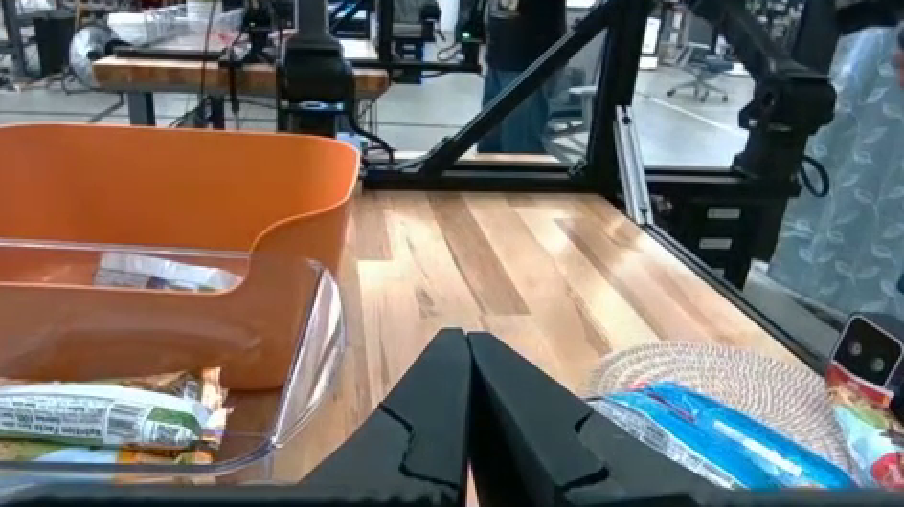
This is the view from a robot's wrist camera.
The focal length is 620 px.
Query: Report the horizontal and vertical correction that brings the gripper in line with the blue wrapper at (x=799, y=469).
A) 173 millimeters to the right, 142 millimeters up
B) 173 millimeters to the left, 142 millimeters down
C) 173 millimeters to the left, 142 millimeters up
D) 173 millimeters to the right, 142 millimeters down
Result: D)
Query: Along the approach direction, how far is the blue wrapper at (x=799, y=469) past the fingertips?
A) 240 millimeters
B) 148 millimeters
Result: B)
